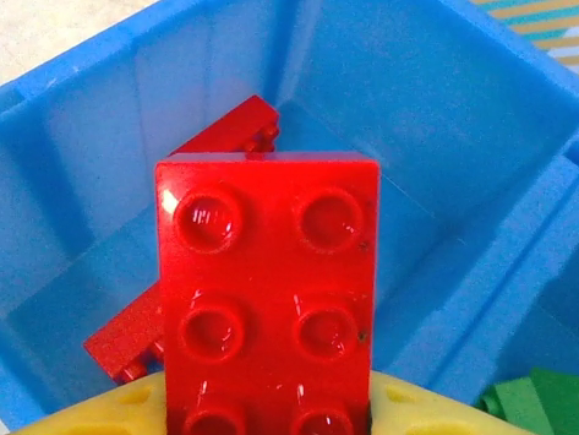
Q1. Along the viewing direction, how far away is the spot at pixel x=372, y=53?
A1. 23.7 cm

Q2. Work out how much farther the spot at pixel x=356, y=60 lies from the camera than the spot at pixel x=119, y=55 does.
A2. 8.4 cm

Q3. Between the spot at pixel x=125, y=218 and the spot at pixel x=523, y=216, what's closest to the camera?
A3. The spot at pixel x=523, y=216

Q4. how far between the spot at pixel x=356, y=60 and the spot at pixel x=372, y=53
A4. 1.1 cm

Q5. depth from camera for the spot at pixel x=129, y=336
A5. 19.2 cm

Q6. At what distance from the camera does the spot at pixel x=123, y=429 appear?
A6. 6.9 cm

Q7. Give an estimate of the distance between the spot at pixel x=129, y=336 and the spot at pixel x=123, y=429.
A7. 13.1 cm

